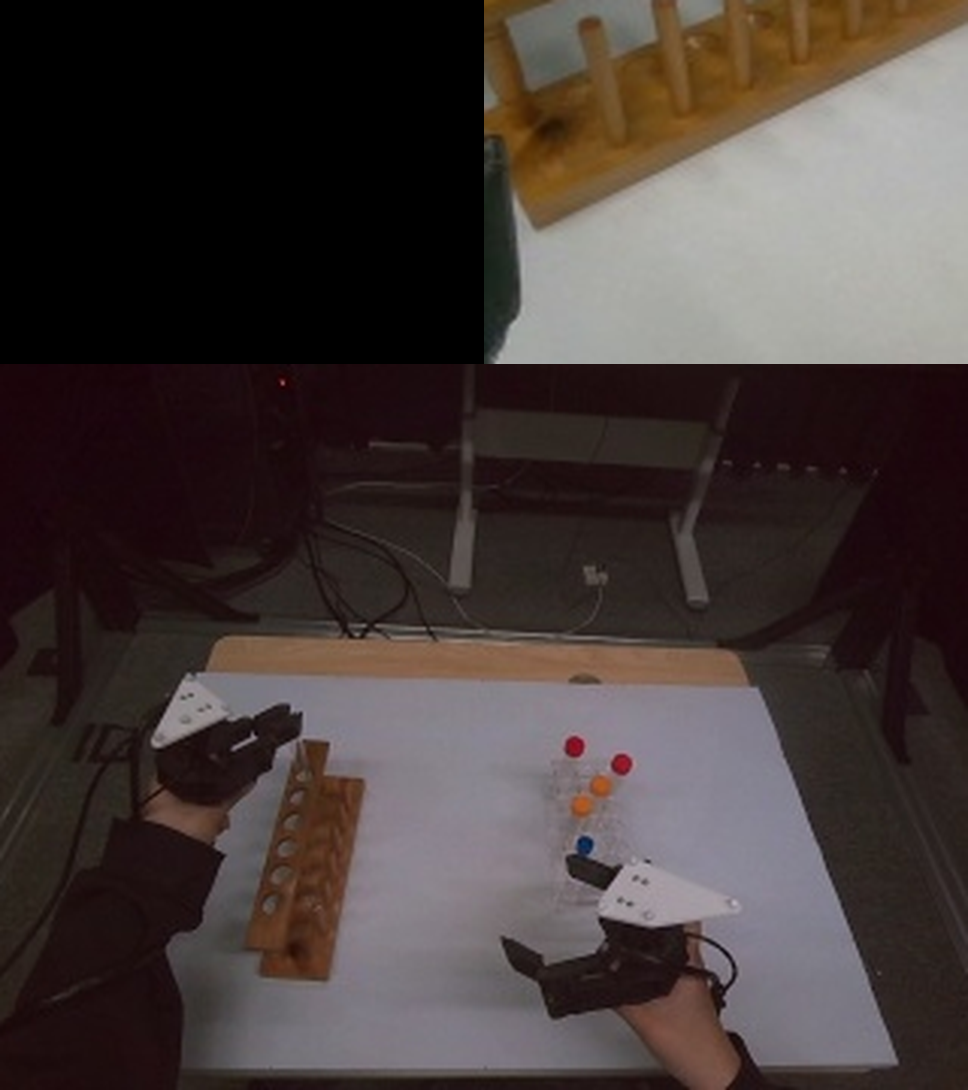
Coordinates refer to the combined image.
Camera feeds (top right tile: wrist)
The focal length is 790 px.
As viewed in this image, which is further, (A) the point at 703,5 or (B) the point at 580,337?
(A) the point at 703,5

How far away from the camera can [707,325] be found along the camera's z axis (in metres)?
0.285

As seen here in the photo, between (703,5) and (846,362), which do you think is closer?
(846,362)

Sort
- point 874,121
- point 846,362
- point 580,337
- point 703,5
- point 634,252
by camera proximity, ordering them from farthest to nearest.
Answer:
point 703,5 > point 874,121 > point 634,252 > point 580,337 > point 846,362

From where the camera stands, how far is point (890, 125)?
1.131 feet

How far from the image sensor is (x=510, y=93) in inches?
13.25

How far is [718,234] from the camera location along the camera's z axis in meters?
0.313

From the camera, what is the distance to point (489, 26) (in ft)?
1.013

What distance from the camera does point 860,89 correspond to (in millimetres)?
366

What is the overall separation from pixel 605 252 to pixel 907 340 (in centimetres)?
11.9

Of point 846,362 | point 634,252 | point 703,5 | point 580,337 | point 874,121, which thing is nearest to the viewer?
point 846,362

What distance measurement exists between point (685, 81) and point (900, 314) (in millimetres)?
129

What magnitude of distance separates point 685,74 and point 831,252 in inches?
3.72

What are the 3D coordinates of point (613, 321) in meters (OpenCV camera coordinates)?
(-0.039, 0.049, 0.291)

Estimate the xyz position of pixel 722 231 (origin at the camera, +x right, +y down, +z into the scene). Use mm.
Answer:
(0, 19, 314)

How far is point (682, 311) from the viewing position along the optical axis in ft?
0.952

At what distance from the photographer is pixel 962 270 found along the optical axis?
0.286 m

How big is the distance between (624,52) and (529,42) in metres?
0.053

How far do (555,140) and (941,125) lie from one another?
166 mm

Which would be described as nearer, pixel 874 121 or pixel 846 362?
pixel 846 362

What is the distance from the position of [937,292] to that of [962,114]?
0.099 m

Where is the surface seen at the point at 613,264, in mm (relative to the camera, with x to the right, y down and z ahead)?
(-42, 31, 310)

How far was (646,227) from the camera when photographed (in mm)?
321
